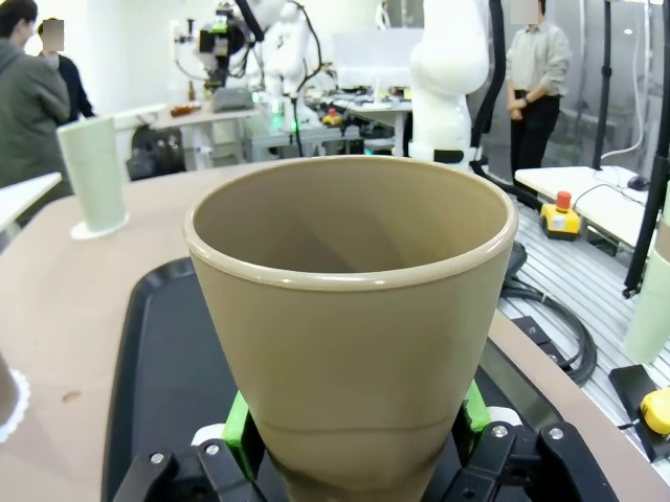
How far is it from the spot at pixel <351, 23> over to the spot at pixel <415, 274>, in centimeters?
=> roughly 460.0 cm
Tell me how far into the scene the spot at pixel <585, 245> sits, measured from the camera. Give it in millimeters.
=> roughly 719 mm
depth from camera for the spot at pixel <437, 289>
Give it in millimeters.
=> roughly 64 mm
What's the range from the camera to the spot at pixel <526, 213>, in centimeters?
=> roughly 87.6 cm
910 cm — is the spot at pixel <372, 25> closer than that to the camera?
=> yes
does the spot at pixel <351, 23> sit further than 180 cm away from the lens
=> yes
